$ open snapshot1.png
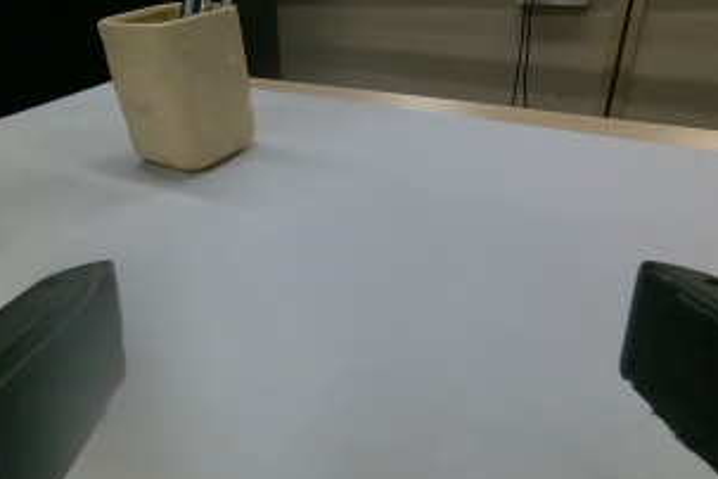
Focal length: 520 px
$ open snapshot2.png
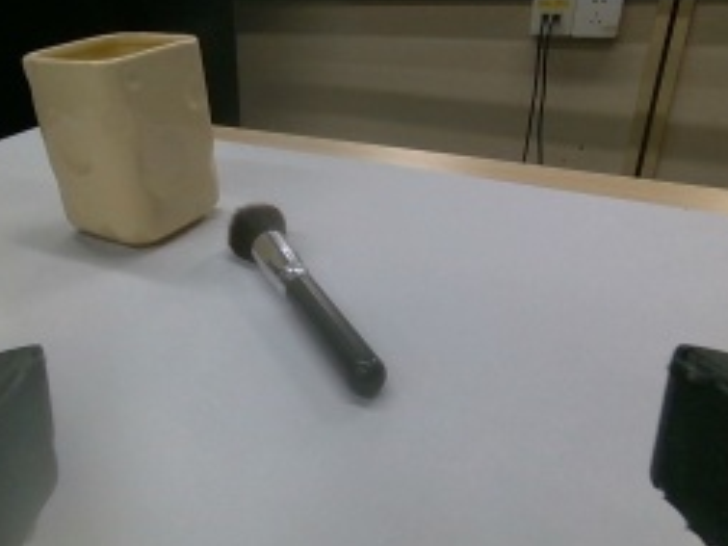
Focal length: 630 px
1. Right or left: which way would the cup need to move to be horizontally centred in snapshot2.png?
right
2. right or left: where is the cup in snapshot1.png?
left
